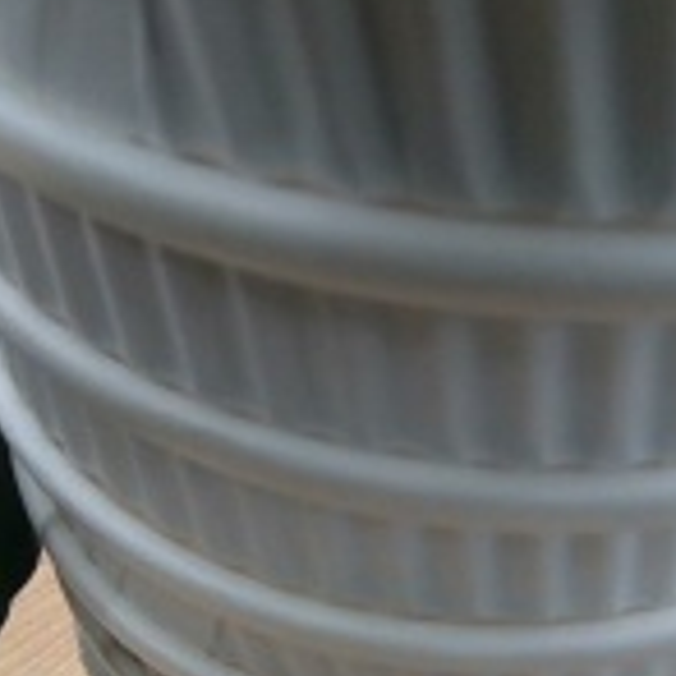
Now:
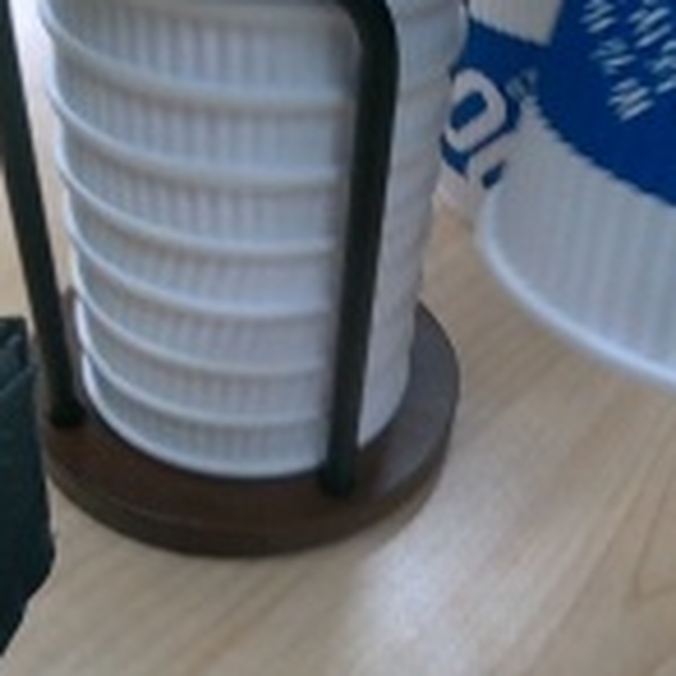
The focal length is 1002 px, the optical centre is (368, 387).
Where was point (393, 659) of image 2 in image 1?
out of view
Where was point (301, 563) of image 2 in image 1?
out of view
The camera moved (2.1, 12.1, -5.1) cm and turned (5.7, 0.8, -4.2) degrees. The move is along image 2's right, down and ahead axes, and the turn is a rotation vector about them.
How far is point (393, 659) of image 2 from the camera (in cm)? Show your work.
In image 1: out of view, so can't triangulate
Estimated depth ≈ 20.5 cm
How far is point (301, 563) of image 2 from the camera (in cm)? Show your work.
In image 1: out of view, so can't triangulate
Estimated depth ≈ 22.0 cm
